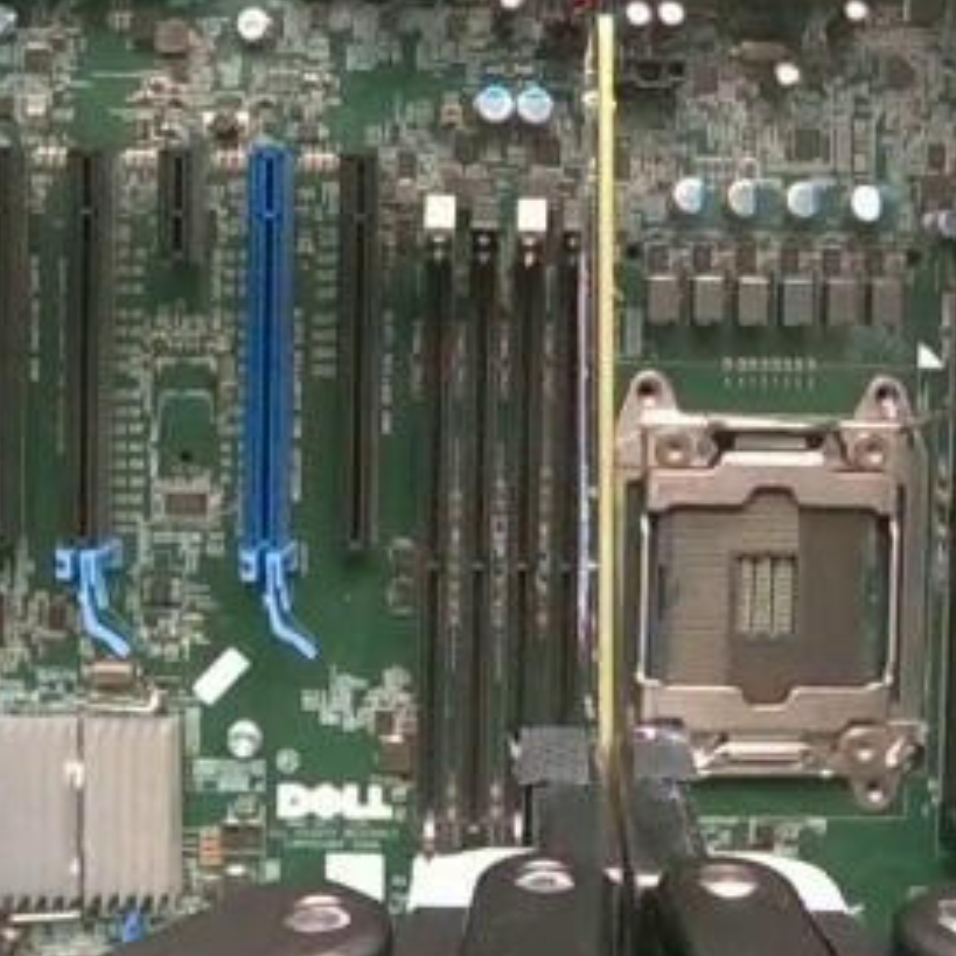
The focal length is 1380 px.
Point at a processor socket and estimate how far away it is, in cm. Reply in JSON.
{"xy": [772, 527], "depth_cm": 32.3}
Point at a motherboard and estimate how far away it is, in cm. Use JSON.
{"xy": [250, 236], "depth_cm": 31.3}
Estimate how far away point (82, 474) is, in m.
0.31
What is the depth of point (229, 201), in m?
0.32
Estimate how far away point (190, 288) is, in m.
0.32
